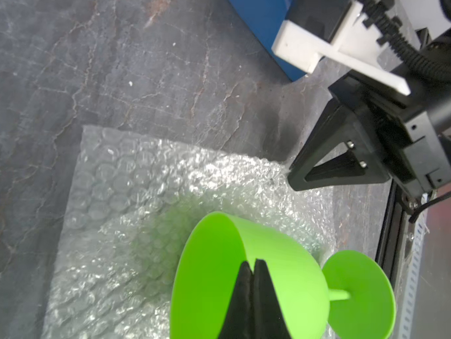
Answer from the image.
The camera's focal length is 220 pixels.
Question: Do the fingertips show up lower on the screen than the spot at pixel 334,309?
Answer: no

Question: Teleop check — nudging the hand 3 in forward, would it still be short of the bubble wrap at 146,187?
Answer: no

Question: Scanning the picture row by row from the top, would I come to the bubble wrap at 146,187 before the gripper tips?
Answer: yes

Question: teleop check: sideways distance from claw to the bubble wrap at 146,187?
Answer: 0.074 m left

